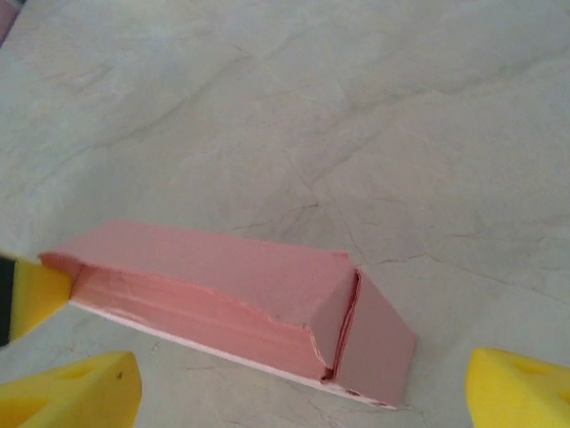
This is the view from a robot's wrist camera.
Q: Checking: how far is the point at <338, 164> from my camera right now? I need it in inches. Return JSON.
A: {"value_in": 11}
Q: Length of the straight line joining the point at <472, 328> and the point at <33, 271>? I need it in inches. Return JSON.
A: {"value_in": 8}
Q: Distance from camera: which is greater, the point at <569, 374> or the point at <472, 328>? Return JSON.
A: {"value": "point at <472, 328>"}
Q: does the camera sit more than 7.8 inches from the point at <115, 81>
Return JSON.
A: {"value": true}
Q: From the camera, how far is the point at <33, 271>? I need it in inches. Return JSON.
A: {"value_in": 7}
